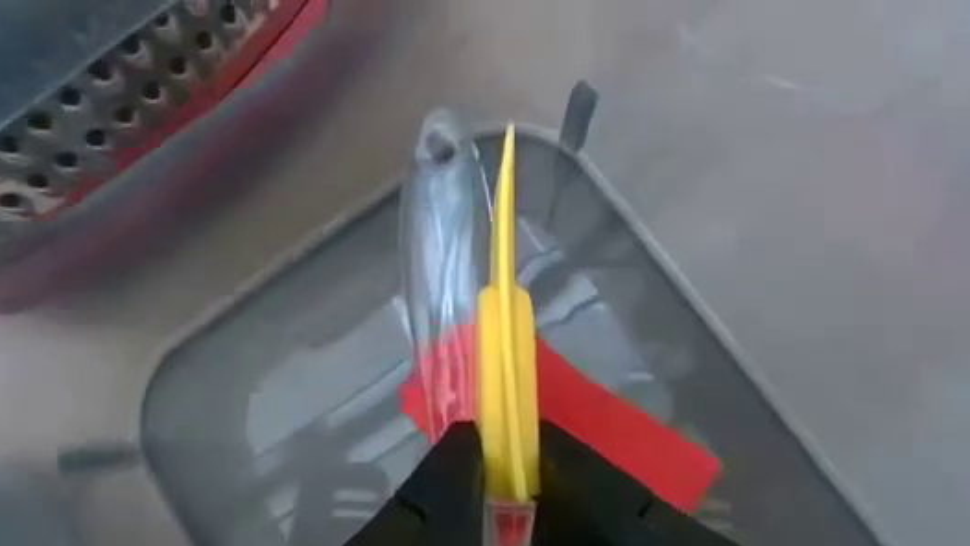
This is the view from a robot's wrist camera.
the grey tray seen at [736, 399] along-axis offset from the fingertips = 0.015 meters
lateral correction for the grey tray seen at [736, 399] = right
